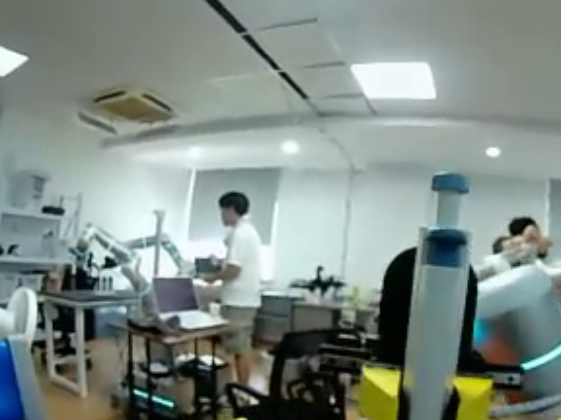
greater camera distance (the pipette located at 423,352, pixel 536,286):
Pixel 536,286
